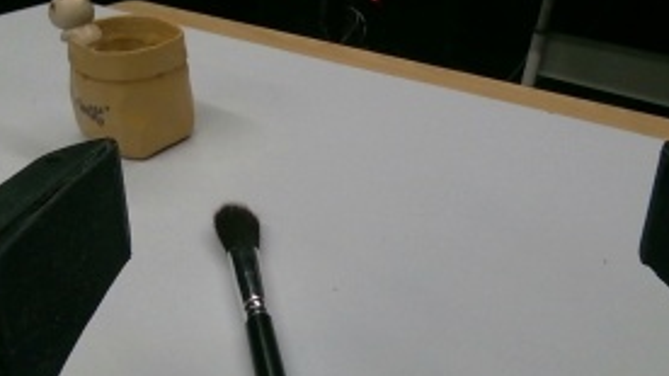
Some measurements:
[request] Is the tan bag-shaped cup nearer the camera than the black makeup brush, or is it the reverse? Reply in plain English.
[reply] The black makeup brush is closer.
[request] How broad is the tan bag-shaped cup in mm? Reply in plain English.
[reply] I'd say 76 millimetres.
